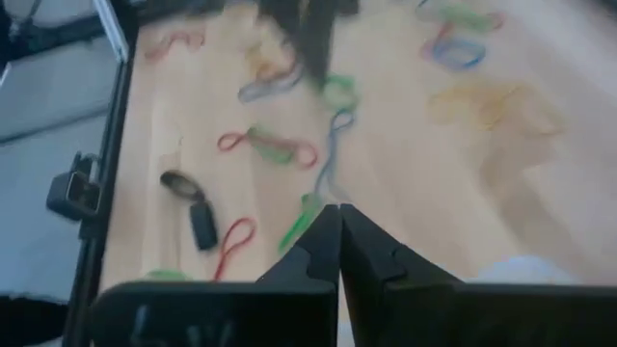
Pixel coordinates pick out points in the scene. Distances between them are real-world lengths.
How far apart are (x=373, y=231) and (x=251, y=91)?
0.42 m

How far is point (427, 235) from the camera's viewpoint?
0.30 metres

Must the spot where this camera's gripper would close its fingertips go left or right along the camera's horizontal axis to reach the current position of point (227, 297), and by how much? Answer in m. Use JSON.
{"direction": "left", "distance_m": 0.019}

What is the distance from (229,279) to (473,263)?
9.24 inches

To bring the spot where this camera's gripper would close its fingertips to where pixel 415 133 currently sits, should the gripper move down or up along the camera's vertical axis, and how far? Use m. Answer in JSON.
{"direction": "up", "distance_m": 0.062}

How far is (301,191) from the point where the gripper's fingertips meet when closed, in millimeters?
248

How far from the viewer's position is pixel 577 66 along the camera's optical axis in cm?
38.6

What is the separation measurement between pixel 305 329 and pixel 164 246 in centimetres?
35.8

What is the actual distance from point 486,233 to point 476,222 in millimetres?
14

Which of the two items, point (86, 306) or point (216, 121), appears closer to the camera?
point (86, 306)

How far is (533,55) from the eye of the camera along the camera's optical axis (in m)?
0.41

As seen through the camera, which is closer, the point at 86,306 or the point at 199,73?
the point at 86,306

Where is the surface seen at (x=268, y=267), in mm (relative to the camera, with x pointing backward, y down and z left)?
(-314, 99, 39)

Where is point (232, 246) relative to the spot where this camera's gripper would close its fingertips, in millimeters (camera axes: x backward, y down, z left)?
(-223, 63, 90)

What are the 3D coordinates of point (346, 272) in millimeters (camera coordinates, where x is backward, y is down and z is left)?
(-91, 30, -12)

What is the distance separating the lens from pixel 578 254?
27.3cm

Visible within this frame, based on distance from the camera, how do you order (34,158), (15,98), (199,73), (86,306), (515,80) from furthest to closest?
(15,98)
(34,158)
(199,73)
(515,80)
(86,306)

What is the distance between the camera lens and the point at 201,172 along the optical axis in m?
0.40

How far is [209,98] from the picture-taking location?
1.550ft

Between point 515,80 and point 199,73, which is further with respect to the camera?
point 199,73

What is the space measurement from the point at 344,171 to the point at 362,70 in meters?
0.17

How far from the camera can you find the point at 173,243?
348 mm

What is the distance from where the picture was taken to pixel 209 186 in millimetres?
383

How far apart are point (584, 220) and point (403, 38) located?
0.33 m

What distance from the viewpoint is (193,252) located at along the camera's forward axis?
1.107 ft

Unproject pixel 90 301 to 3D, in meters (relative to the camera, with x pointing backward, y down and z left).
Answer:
(-0.326, 0.139, 0.229)

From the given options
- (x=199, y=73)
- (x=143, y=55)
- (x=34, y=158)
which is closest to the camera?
(x=199, y=73)
